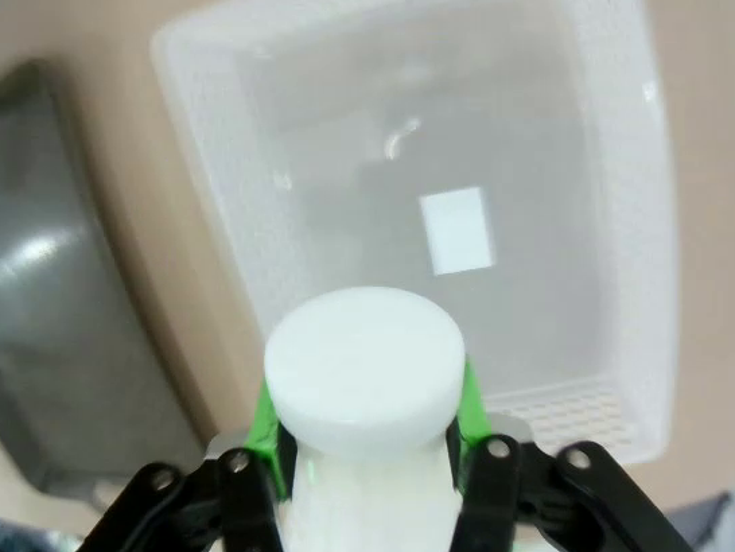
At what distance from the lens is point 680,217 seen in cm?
26.3

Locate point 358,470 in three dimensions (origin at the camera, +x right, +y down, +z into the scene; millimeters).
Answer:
(-2, 51, 122)

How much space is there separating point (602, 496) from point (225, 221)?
26.8 cm

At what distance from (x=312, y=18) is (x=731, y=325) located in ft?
1.137

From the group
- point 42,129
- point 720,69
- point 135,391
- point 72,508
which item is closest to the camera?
point 720,69

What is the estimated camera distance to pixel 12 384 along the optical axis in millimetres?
393

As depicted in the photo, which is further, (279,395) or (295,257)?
(295,257)

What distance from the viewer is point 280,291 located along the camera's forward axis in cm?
31.4

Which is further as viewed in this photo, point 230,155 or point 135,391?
point 135,391

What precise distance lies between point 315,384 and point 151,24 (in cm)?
25.7

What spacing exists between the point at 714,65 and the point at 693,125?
4.2 cm

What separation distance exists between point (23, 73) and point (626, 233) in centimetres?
40.4

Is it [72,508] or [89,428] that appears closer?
[89,428]

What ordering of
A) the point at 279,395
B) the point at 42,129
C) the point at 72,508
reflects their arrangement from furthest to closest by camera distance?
1. the point at 72,508
2. the point at 42,129
3. the point at 279,395

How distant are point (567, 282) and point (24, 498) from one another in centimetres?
67.5

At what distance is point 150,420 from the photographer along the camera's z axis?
37.9 cm

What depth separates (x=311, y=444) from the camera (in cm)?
11.8

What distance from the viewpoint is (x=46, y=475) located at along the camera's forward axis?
43.4 cm

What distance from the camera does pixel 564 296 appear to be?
0.962ft

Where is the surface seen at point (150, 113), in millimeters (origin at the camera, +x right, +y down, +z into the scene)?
(-137, -103, 278)

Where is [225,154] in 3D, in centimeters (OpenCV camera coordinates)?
(-8.6, -7.4, 28.2)

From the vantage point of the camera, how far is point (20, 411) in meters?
0.407

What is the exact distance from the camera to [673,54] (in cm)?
22.6
